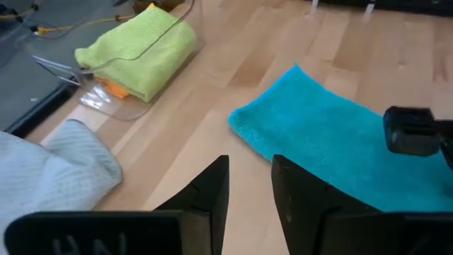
To reach the lime green towel @ (x=142, y=74) from the image centre, should the gripper move away from or towards the image's right edge?

away from

Which side of the turquoise towel @ (x=301, y=123) do I nudge, right or left, so it ends up farther from the middle of the image?

left

